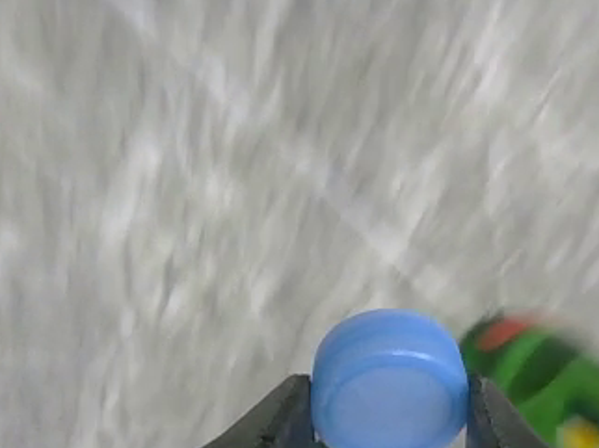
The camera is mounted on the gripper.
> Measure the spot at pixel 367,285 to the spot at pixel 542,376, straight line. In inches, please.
around 4.1 inches
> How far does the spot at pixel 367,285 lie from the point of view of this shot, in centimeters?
around 39.3 centimeters
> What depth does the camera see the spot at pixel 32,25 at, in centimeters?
around 32.2 centimeters
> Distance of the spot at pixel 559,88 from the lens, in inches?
around 15.7 inches
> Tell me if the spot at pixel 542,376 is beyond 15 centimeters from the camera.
yes
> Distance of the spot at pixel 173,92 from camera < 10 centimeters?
no
